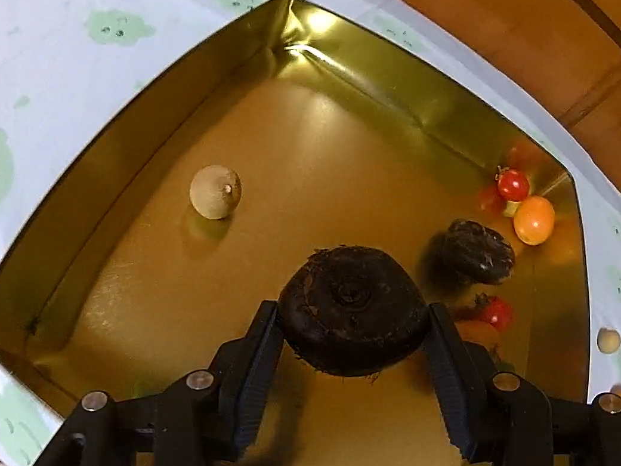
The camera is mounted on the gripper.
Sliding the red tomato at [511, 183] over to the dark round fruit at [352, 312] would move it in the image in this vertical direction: down.
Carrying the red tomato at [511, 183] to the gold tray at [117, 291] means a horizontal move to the left in the frame.
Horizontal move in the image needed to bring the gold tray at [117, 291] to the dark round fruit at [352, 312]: right.
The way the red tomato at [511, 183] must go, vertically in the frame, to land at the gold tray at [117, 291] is down.
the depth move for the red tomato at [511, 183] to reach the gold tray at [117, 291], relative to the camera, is closer
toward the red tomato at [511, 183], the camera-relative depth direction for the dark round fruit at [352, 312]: farther
